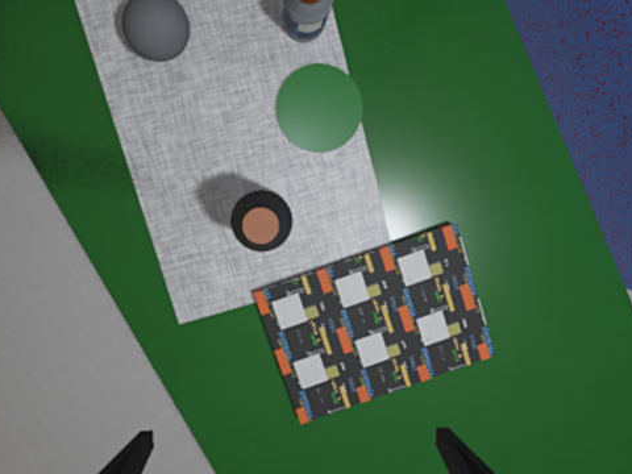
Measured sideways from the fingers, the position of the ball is 132 millimeters left.
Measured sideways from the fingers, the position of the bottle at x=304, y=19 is 11 millimeters right.
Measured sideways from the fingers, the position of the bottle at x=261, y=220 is 27 millimeters left.
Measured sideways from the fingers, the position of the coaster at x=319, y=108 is 29 millimeters right.
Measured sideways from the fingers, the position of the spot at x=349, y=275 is 64 millimeters right.
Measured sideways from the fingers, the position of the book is 95 millimeters right.
